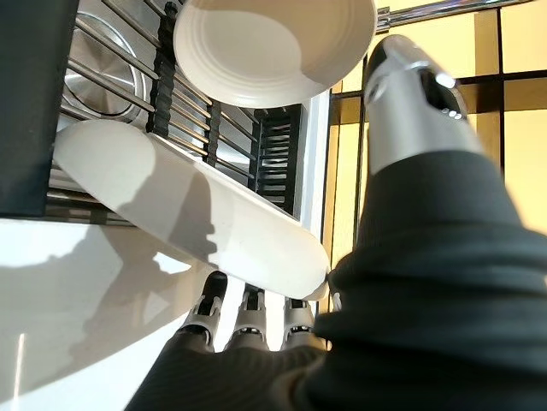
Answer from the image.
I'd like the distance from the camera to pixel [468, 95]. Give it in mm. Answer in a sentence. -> The depth of pixel [468, 95] is 425 millimeters.
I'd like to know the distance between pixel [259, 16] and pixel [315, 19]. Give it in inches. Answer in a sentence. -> The distance from pixel [259, 16] to pixel [315, 19] is 1.9 inches.
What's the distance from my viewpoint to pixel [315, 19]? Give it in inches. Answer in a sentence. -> Pixel [315, 19] has a depth from the camera of 9.1 inches.
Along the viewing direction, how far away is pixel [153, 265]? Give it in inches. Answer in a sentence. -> Pixel [153, 265] has a depth from the camera of 5.2 inches.
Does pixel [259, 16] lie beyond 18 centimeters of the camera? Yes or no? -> yes
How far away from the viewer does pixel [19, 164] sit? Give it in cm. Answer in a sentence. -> The camera is separated from pixel [19, 164] by 8.3 centimeters.
